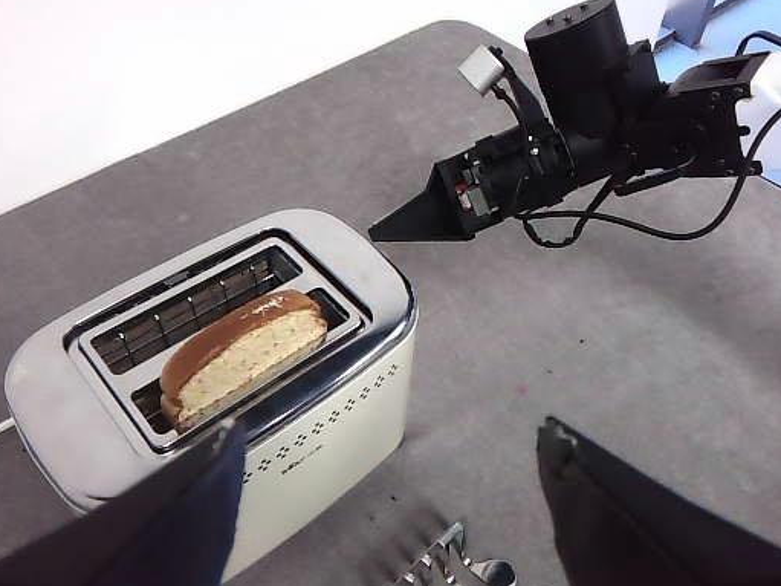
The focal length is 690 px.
Measured at the fingertips, my distance to the toaster near x=323, y=395 is 296 millimetres.
